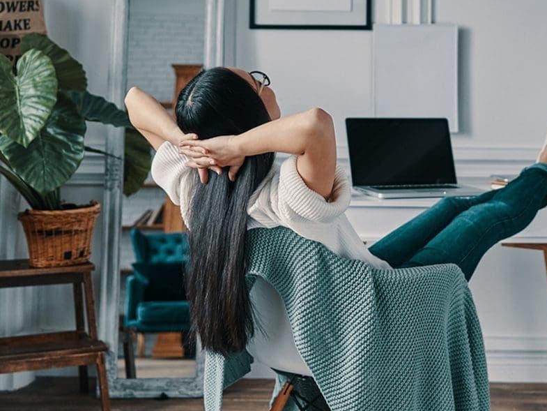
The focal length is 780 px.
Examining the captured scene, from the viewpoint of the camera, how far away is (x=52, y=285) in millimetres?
3012

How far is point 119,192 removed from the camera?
9.71 feet

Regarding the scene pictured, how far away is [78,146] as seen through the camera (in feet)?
8.48

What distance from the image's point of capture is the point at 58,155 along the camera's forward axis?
8.32 ft

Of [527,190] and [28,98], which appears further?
[28,98]

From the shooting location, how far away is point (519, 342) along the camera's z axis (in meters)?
3.00

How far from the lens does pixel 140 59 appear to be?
296 centimetres

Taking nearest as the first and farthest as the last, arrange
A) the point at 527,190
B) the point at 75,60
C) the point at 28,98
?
the point at 527,190 < the point at 28,98 < the point at 75,60

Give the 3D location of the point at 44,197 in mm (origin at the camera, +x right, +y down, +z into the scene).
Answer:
(-776, -28, 2727)

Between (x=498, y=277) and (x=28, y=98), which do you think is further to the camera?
(x=498, y=277)

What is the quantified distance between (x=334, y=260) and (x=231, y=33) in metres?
1.88

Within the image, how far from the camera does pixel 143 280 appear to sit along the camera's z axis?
293 centimetres

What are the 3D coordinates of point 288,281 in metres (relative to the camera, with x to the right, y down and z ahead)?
(0.03, 0.13, 1.35)

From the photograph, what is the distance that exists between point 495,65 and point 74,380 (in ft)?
6.71

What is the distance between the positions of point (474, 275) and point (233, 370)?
1.72m

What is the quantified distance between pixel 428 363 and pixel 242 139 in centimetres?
52

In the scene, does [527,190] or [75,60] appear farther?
[75,60]

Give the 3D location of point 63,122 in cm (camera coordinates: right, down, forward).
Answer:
(-68, -27, 261)

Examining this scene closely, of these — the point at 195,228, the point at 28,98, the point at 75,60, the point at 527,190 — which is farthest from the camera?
the point at 75,60

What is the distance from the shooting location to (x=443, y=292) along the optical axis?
1.43m

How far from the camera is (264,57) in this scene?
3.04 m

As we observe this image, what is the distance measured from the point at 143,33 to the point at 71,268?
0.91 m

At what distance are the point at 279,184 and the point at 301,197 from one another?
0.05 metres
